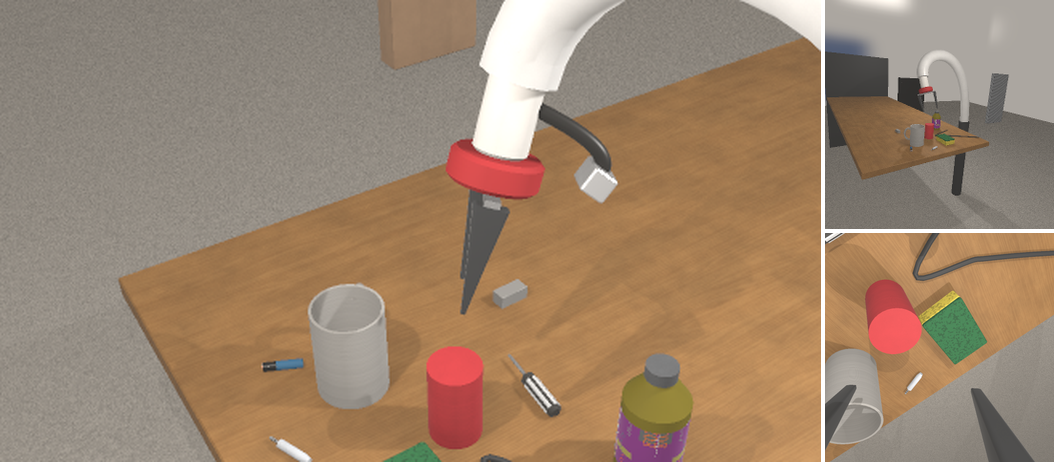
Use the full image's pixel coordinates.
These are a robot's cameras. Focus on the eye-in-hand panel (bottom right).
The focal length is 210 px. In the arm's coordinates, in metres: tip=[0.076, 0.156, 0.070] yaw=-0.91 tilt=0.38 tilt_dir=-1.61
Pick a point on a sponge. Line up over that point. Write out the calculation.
Sponge: pixel (953, 327)
Going straight down, the gripper lands at: (894, 326)
Error right in the picture ≈ 0.089 m
Error up in the picture ≈ -0.047 m
Picture right, in the arm's axes = (cos(yaw), sin(yaw)) = (cos(-0.91), sin(-0.91)) = (0.614, -0.790)
Picture up, in the arm's axes = (-sin(yaw), cos(yaw)) = (0.790, 0.614)
Move = error right × picture right + error up × picture up = 0.089 × (0.614, -0.790) + (-0.047) × (0.790, 0.614) = (0.018, -0.099) m
New position = tip + move = (0.076, 0.156) + (0.018, -0.099) = (0.094, 0.057) m
Length of the move = √(0.018² + (-0.099)²) = 0.101 m
Already lined up (within 0.02 m)? 0.101 ≥ 0.02, so no
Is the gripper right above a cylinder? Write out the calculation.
Cylinder: pixel (891, 318)
Going straight down, the gripper lands at: (894, 326)
Error right in the picture ≈ -0.003 m
Error up in the picture ≈ 0.010 m
Picture right, in the arm's axes = (cos(yaw), sin(yaw)) = (cos(-0.91), sin(-0.91)) = (0.614, -0.790)
Picture up, in the arm's axes = (-sin(yaw), cos(yaw)) = (0.790, 0.614)
Move = error right × picture right + error up × picture up = -0.003 × (0.614, -0.790) + 0.010 × (0.790, 0.614) = (0.006, 0.009) m
New position = tip + move = (0.076, 0.156) + (0.006, 0.009) = (0.082, 0.165) m
Length of the move = √(0.006² + 0.009²) = 0.011 m
Lined up (within 0.02 m)? 0.011 < 0.02, so yes
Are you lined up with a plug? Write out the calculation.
Plug: pixel (914, 382)
Going straight down, the gripper lands at: (894, 326)
Error right in the picture ≈ 0.035 m
Error up in the picture ≈ -0.165 m
Picture right, in the arm's axes = (cos(yaw), sin(yaw)) = (cos(-0.91), sin(-0.91)) = (0.614, -0.790)
Picture up, in the arm's axes = (-sin(yaw), cos(yaw)) = (0.790, 0.614)
Move = error right × picture right + error up × picture up = 0.035 × (0.614, -0.790) + (-0.165) × (0.790, 0.614) = (-0.109, -0.129) m
New position = tip + move = (0.076, 0.156) + (-0.109, -0.129) = (-0.033, 0.027) m
Length of the move = √((-0.109)² + (-0.129)²) = 0.169 m
Lined up (within 0.02 m)? 0.169 ≥ 0.02, so no
